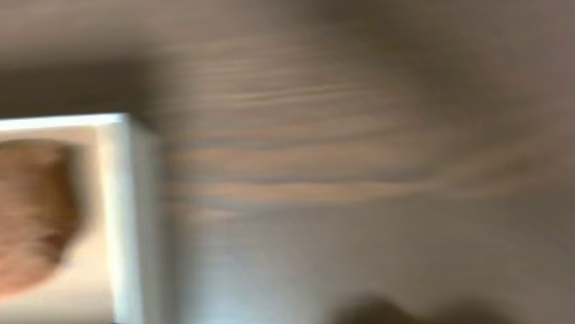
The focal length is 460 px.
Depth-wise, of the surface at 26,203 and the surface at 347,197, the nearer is the surface at 26,203.
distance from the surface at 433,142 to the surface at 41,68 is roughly twenty-nine centimetres
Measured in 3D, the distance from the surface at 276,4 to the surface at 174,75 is nine centimetres.
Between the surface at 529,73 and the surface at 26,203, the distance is thirty-five centimetres.
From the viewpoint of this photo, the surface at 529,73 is thirty-six centimetres away.
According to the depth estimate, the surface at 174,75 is thirty-three centimetres from the camera.
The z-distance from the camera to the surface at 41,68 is thirty-two centimetres.
